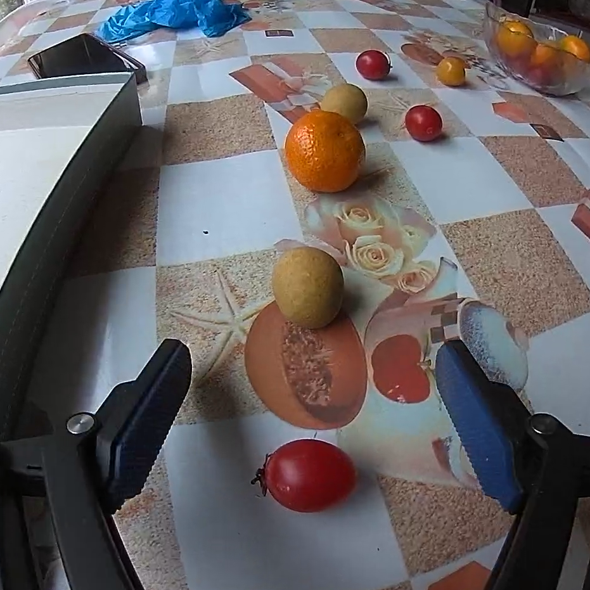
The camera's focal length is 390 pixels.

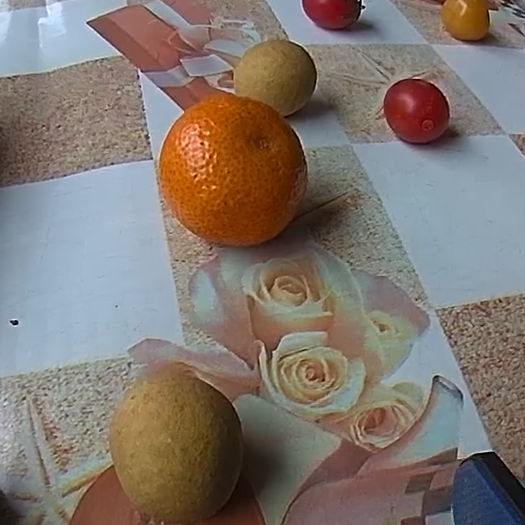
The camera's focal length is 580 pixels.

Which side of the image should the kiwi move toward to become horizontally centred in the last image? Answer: right
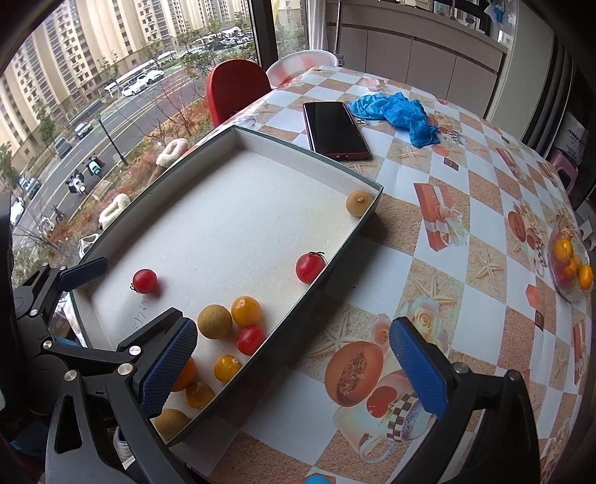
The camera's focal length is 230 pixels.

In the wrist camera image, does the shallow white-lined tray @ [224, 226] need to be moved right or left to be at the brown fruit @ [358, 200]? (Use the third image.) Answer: right
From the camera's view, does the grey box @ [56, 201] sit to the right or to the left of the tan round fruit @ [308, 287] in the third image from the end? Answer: left
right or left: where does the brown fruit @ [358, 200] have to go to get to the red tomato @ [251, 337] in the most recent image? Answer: left
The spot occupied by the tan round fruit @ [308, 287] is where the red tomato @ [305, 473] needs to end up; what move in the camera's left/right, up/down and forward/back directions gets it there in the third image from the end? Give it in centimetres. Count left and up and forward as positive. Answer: -0.1, 4.5, 3.7
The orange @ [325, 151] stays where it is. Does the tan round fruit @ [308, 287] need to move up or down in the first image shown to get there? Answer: up
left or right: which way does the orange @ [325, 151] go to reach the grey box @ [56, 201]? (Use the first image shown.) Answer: left
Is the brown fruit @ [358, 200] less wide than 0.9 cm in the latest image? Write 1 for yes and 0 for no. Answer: 0
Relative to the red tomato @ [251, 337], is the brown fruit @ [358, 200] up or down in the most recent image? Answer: up
